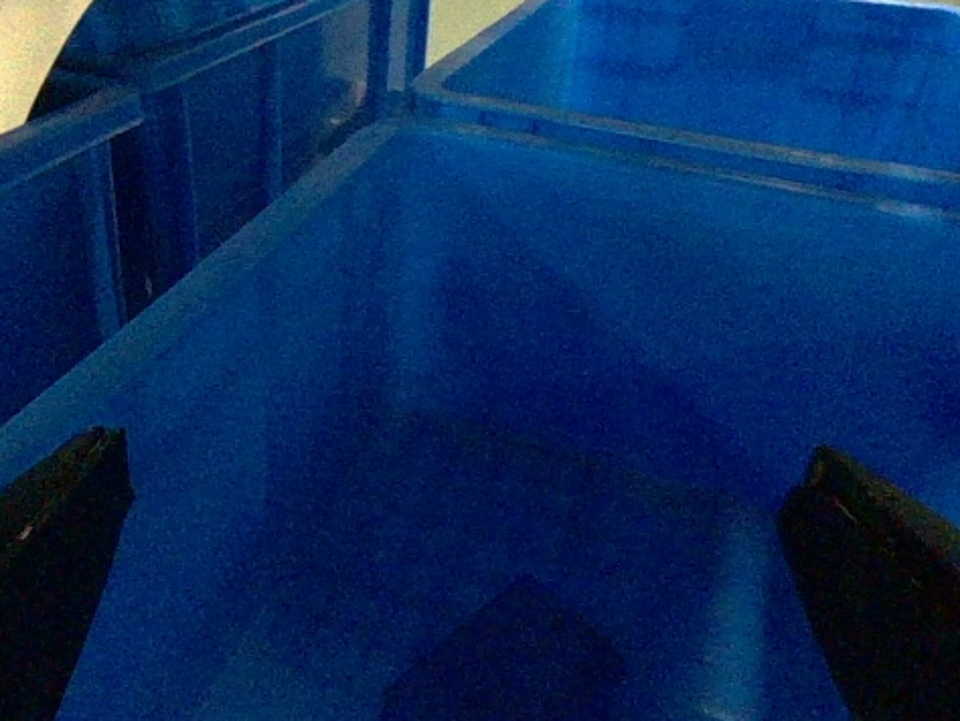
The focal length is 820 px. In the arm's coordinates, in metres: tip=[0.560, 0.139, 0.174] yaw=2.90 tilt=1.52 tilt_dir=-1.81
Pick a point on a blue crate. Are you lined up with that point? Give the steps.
Blue crate: pixel (448, 397)
Going straight down, the gripper lands at: (465, 707)
Gap right in the image ≈ 0.011 m (measured parallel to the ground, though from here the point appears left of the landing spot)
Gap up in the image ≈ 0.243 m
Image right, in the arm's axes = (cos(yaw), sin(yaw)) = (cos(2.90), sin(2.90)) = (-0.971, 0.239)
Image up, in the arm's axes = (-sin(yaw), cos(yaw)) = (-0.239, -0.971)
Move = gap right × image right + gap up × image up = 0.011 × (-0.971, 0.239) + 0.243 × (-0.239, -0.971) = (-0.069, -0.233) m
New position = tip + move = (0.560, 0.139) + (-0.069, -0.233) = (0.491, -0.094) m
Length of the move = √((-0.069)² + (-0.233)²) = 0.243 m
Lined up (within 0.02 m)? 0.243 ≥ 0.02, so no
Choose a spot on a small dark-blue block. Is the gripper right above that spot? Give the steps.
Small dark-blue block: pixel (523, 667)
Going straight down, the gripper lands at: (465, 707)
Gap right in the image ≈ 0.033 m
Gap up in the image ≈ 0.103 m
Image right, in the arm's axes = (cos(yaw), sin(yaw)) = (cos(2.90), sin(2.90)) = (-0.971, 0.239)
Image up, in the arm's axes = (-sin(yaw), cos(yaw)) = (-0.239, -0.971)
Move = gap right × image right + gap up × image up = 0.033 × (-0.971, 0.239) + 0.103 × (-0.239, -0.971) = (-0.057, -0.092) m
New position = tip + move = (0.560, 0.139) + (-0.057, -0.092) = (0.503, 0.047) m
Length of the move = √((-0.057)² + (-0.092)²) = 0.108 m
Lined up (within 0.02 m)? 0.108 ≥ 0.02, so no
